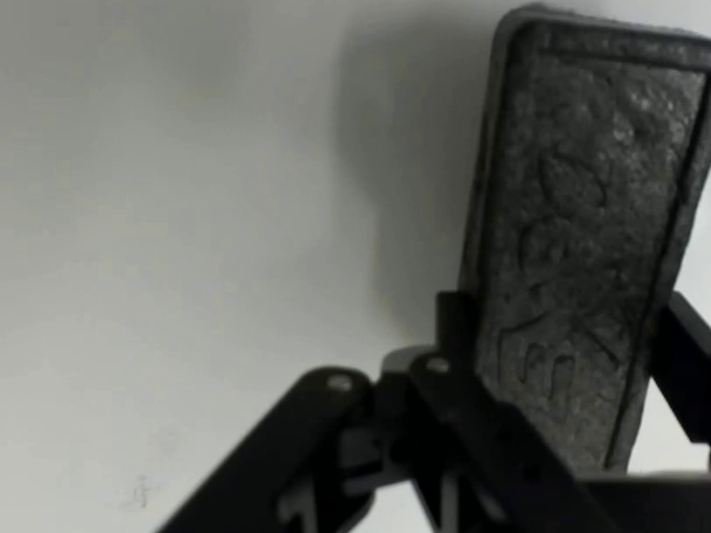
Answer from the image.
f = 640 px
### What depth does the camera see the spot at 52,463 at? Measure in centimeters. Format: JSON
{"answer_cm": 26.0}

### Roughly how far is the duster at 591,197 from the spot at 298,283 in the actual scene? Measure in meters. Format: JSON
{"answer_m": 0.108}

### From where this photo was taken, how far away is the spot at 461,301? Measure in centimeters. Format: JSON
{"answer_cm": 15.3}

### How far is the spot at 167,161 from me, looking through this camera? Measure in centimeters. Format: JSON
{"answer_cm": 20.1}

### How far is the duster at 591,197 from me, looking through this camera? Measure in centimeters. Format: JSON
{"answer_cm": 13.5}

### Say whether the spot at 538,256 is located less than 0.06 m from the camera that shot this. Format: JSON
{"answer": false}

